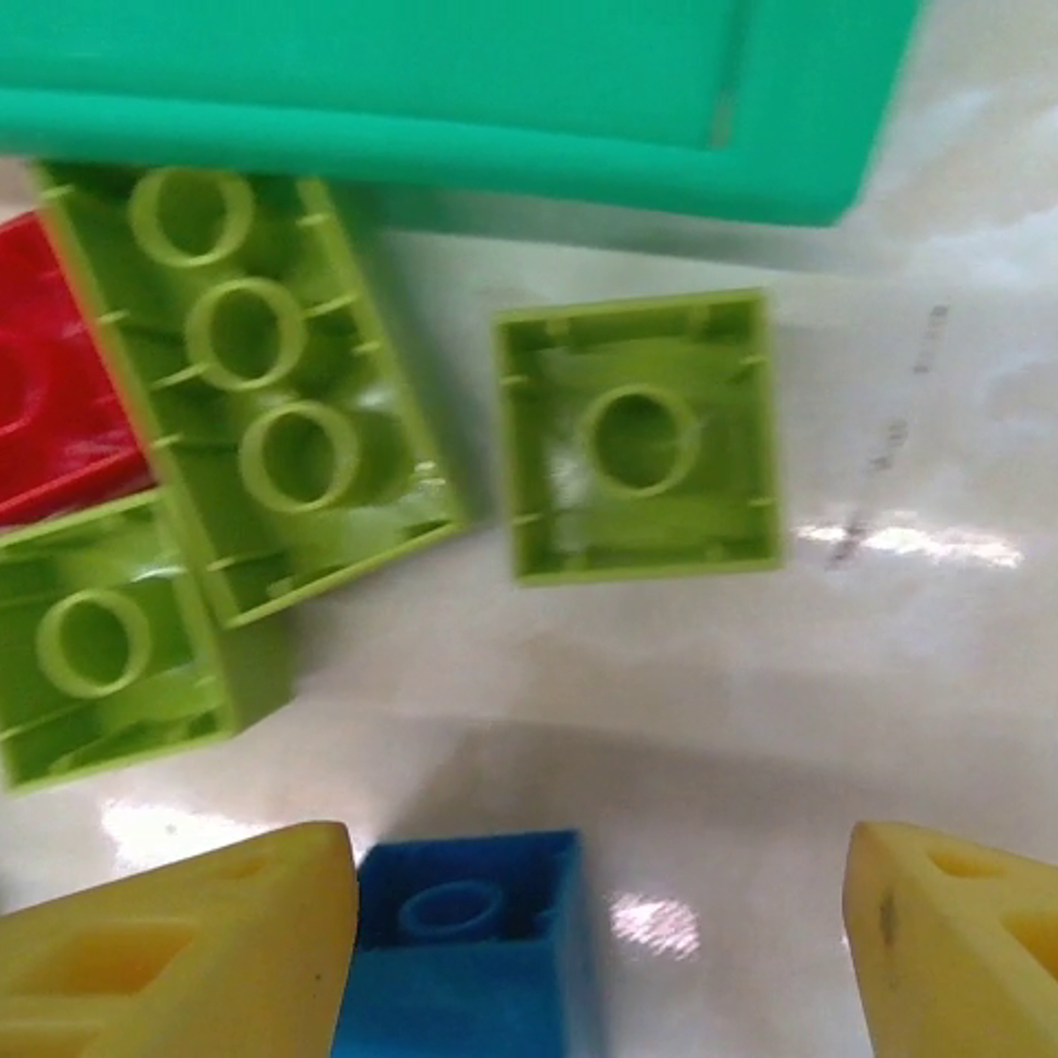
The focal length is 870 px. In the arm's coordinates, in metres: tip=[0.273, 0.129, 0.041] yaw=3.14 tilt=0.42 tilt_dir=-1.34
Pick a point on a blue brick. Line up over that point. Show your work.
Blue brick: pixel (474, 953)
Going straight down, the gripper lands at: (621, 774)
Gap right in the image ≈ -0.015 m
Gap up in the image ≈ -0.012 m
Image right, in the arm's axes = (cos(yaw), sin(yaw)) = (cos(3.14), sin(3.14)) = (-1.000, 0.002)
Image up, in the arm's axes = (-sin(yaw), cos(yaw)) = (-0.002, -1.000)
Move = gap right × image right + gap up × image up = -0.015 × (-1.000, 0.002) + (-0.012) × (-0.002, -1.000) = (0.015, 0.012) m
New position = tip + move = (0.273, 0.129) + (0.015, 0.012) = (0.288, 0.141) m
Length of the move = √(0.015² + 0.012²) = 0.019 m
Already lined up (within 0.02 m)? 0.019 < 0.02, so yes
